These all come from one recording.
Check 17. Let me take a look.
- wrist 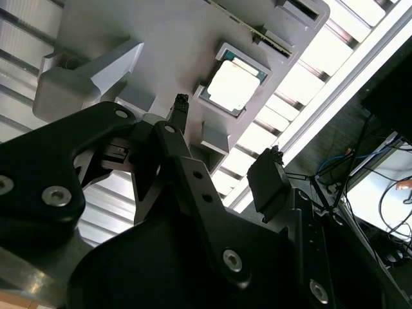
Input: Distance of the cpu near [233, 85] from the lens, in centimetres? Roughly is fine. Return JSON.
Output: {"result_cm": 26}
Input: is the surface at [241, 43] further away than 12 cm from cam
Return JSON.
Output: {"result": true}
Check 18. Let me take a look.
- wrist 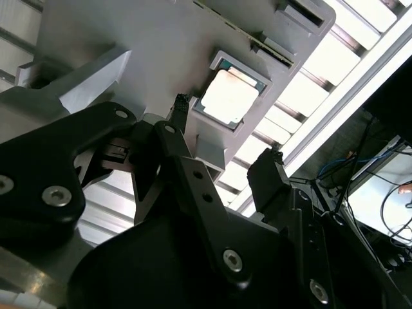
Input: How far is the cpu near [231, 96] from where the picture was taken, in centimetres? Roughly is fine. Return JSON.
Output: {"result_cm": 23}
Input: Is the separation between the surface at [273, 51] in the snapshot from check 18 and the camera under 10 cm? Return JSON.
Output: {"result": false}
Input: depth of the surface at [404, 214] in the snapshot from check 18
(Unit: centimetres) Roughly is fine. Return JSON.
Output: {"result_cm": 133}
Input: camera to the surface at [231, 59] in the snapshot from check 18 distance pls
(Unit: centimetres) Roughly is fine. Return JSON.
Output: {"result_cm": 22}
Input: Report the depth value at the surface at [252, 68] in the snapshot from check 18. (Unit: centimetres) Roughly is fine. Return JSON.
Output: {"result_cm": 23}
